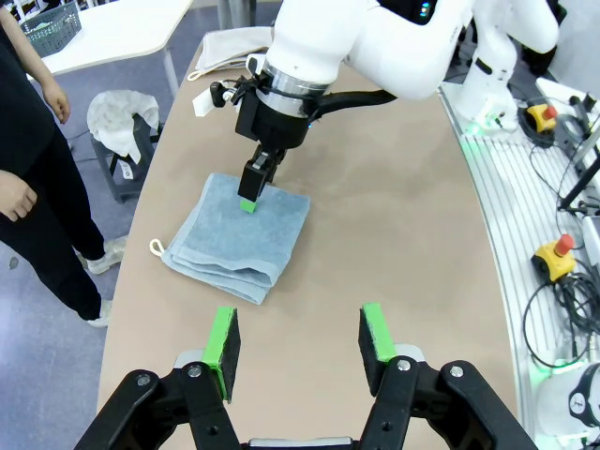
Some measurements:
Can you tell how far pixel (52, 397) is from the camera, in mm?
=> Looks like 1109mm.
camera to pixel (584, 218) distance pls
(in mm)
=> The camera is 639mm from pixel (584, 218).
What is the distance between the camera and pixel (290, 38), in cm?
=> That's 32.0cm.
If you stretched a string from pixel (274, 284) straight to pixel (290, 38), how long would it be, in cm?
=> Estimated: 31.9cm.
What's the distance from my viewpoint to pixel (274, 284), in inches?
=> About 18.7in from the camera.
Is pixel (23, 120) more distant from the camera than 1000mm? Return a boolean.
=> false
